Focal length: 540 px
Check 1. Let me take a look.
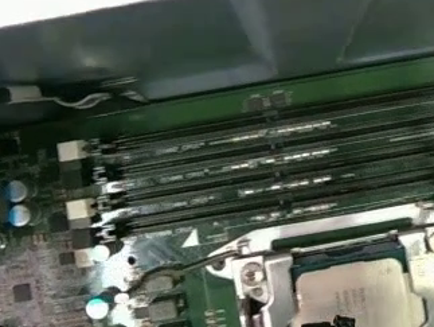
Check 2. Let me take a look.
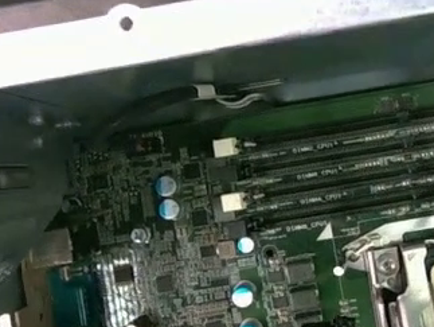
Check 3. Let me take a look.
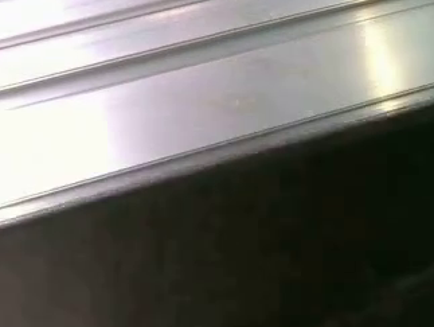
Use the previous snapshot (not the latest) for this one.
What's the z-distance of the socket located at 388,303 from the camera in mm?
~201 mm.
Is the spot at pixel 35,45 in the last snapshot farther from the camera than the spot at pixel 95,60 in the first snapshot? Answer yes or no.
Yes.
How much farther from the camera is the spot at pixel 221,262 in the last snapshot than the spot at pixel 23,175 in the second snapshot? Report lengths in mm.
25 mm.
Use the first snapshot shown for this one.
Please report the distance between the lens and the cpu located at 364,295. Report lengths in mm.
~187 mm.
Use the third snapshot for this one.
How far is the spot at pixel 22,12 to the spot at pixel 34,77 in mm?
~26 mm.
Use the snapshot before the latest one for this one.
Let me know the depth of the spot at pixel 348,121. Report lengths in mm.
~207 mm.
